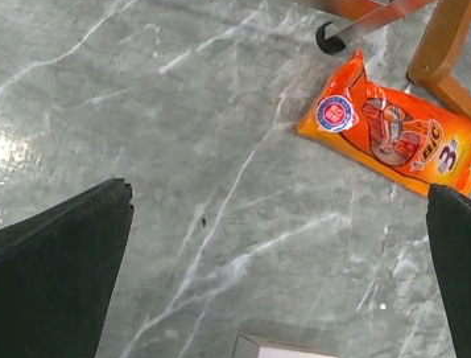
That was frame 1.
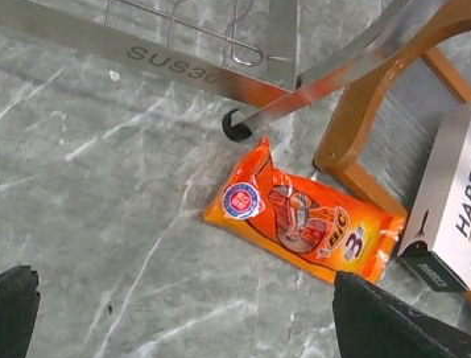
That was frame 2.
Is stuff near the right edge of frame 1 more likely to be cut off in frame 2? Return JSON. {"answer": "no"}
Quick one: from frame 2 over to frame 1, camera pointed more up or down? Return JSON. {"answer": "down"}
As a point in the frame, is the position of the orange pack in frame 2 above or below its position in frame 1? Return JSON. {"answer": "below"}
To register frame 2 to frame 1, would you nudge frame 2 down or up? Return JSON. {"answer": "up"}
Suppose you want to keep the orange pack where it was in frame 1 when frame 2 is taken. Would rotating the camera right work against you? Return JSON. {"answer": "yes"}
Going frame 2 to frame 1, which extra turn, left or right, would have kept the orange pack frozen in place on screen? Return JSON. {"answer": "right"}
